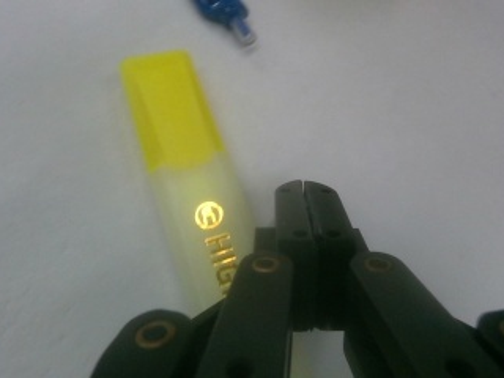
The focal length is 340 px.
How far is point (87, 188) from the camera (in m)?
0.10
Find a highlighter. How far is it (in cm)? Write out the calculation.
Pixel: (199, 192)
Opposite edges: (151, 189), (230, 164)
Size in the image = sqrt((230 - 151)^2 + (189 - 164)^2) = 83 px
Real size ≈ 2.6 cm
Depth = focal length * real size / size in the image = 340 * 2.6 / 83 = 10.7 cm
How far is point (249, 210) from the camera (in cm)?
11.2
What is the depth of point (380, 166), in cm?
12.9
